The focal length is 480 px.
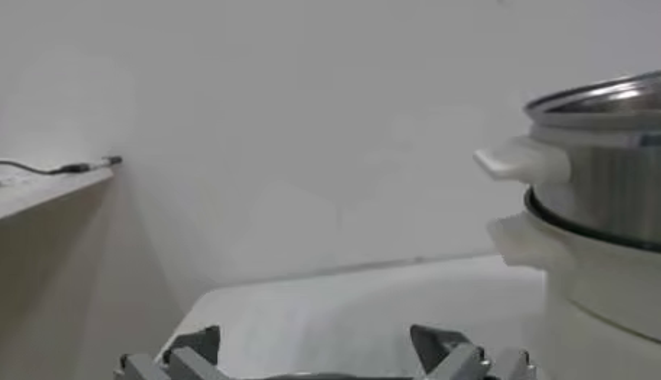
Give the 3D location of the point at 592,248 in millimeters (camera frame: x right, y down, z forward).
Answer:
(154, 35, 292)

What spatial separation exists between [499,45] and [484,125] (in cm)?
10.0

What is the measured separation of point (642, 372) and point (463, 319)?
0.253 m

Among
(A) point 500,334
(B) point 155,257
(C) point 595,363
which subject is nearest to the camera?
(C) point 595,363

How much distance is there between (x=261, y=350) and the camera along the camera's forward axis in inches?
20.54

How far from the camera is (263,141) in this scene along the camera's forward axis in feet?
2.273

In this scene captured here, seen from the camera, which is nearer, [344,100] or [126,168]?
[344,100]

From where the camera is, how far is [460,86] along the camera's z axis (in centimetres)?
64.8

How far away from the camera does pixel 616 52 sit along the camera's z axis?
0.620 meters

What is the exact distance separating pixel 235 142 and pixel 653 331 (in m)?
0.550

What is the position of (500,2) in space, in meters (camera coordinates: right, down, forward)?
(0.206, -0.228, 0.615)

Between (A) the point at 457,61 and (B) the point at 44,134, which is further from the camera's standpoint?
(B) the point at 44,134

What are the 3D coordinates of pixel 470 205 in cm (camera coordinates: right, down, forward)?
(19.5, 2.2, 69.1)

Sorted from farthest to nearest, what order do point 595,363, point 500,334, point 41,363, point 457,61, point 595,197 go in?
point 41,363, point 457,61, point 500,334, point 595,363, point 595,197

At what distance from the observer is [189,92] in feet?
2.247

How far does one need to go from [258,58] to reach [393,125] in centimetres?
20.7

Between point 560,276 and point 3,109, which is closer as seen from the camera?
point 560,276

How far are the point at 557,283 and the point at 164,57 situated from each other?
57.6 centimetres

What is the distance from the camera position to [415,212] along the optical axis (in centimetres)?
70.0

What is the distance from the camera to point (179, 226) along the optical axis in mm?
739

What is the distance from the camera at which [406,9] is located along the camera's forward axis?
629 millimetres

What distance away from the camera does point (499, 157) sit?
0.331 metres

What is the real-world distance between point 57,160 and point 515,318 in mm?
694
